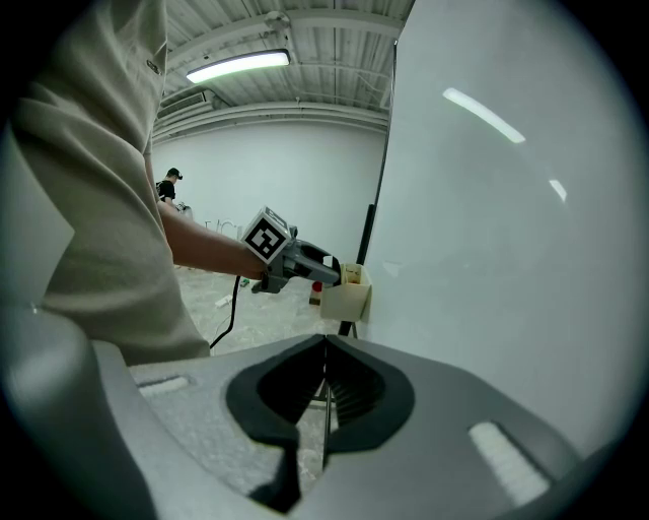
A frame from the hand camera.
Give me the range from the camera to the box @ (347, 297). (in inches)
12.6
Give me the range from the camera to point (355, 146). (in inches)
81.2
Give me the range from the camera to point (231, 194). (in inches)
91.9
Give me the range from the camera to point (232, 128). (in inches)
76.8
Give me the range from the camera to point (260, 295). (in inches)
71.9
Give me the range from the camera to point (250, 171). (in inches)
87.0
